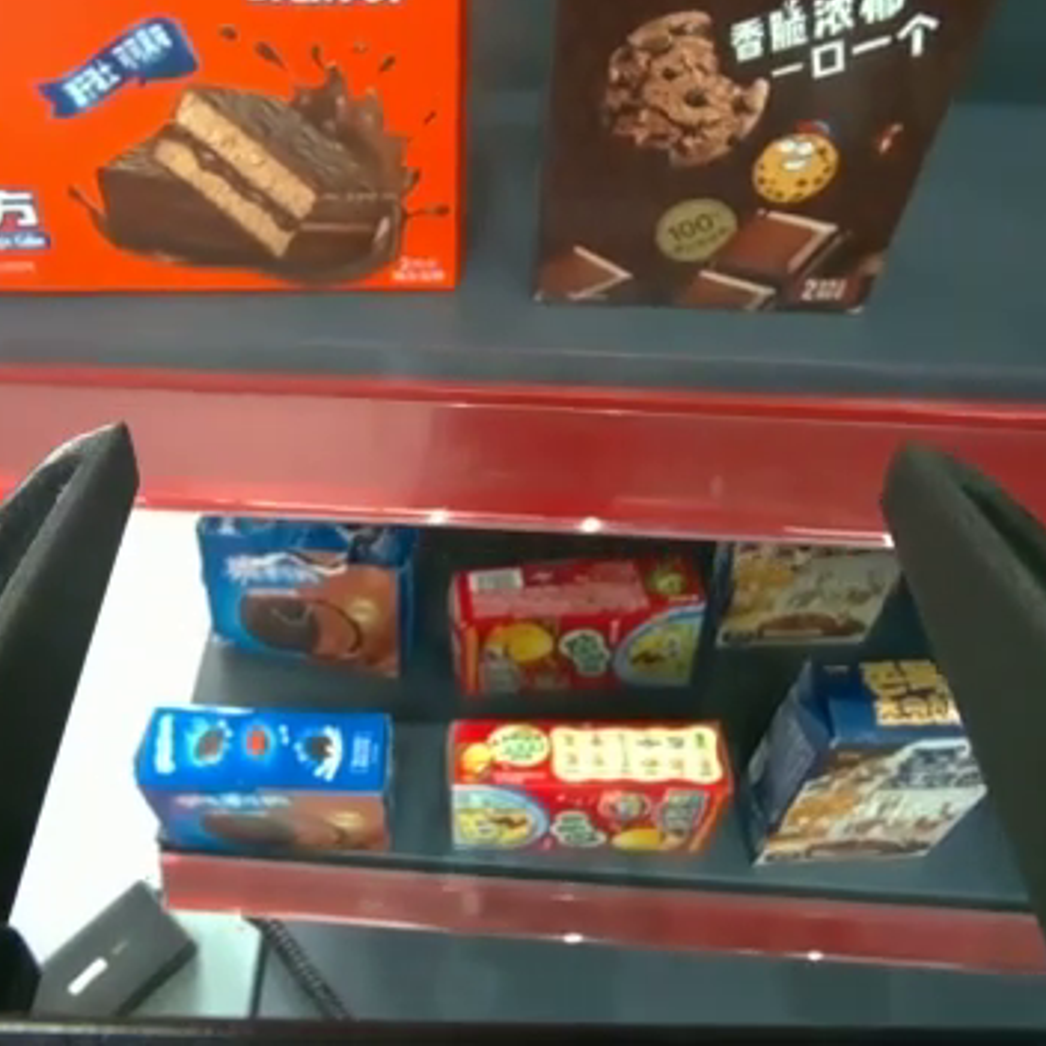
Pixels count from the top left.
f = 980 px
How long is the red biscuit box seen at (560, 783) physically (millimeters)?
About 145 mm.
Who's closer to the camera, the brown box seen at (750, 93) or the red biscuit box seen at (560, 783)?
The brown box.
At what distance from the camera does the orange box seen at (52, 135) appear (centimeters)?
About 22.8 cm.
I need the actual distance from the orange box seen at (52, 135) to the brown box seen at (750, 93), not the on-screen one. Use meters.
About 0.159 m.
